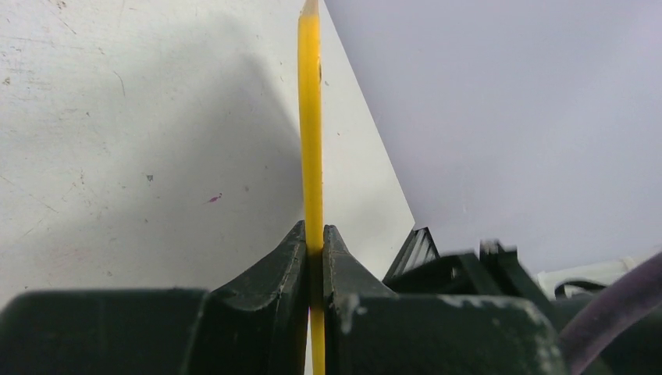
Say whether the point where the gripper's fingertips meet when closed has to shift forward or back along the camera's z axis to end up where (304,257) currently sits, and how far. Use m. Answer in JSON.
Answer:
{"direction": "back", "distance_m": 0.040}

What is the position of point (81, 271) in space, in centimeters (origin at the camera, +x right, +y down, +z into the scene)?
(-13.1, 4.2, 17.7)

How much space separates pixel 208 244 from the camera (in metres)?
0.252

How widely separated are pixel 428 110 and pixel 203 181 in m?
0.573

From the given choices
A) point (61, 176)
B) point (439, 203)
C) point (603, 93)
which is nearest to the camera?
point (61, 176)

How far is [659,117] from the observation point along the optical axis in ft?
1.872

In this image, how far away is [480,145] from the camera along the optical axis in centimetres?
69.6

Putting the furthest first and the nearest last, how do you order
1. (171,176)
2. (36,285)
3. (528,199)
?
(528,199) > (171,176) > (36,285)

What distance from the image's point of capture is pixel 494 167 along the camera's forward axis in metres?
0.696

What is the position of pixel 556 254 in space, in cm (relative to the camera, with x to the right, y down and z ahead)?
(46.8, 12.9, 68.9)

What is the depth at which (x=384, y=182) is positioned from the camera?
2.146 ft

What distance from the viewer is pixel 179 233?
235mm

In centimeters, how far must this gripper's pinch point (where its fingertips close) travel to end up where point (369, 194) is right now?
42.5

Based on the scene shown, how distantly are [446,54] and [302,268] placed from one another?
2.282 ft

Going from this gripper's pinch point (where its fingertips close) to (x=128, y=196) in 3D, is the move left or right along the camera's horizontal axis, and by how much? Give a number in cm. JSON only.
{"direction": "left", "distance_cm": 12.2}

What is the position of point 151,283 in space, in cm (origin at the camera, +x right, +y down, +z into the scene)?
(-10.9, 5.7, 20.6)

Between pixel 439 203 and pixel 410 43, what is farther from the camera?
pixel 439 203

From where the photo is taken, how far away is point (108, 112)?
219 mm

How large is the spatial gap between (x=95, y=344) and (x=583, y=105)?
77.3 centimetres

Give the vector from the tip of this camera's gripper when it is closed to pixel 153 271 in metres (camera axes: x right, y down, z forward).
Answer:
(-0.105, 0.033, 0.060)

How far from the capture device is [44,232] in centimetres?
16.9

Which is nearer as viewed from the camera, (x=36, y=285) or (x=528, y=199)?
(x=36, y=285)

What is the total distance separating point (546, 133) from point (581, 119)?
5.9 cm

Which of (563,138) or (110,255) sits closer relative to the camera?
(110,255)

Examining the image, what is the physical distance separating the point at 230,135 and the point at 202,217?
9.3 cm

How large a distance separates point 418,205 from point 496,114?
252mm

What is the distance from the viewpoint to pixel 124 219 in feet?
0.674
